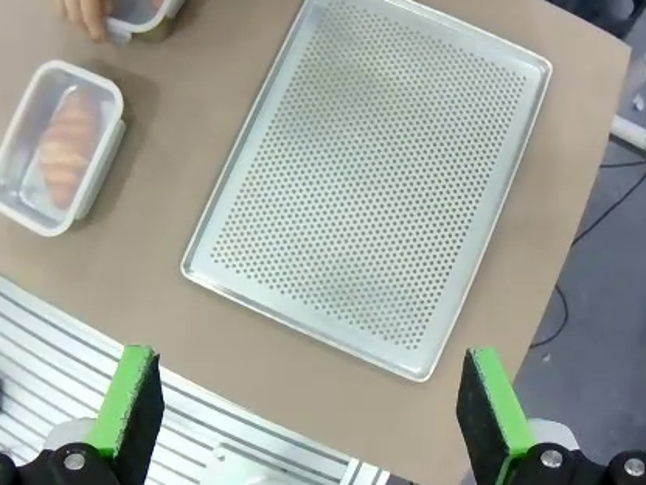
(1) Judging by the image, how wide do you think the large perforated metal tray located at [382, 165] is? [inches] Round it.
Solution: 12 in, roughly.
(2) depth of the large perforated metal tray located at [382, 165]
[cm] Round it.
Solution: It's roughly 64 cm from the lens.
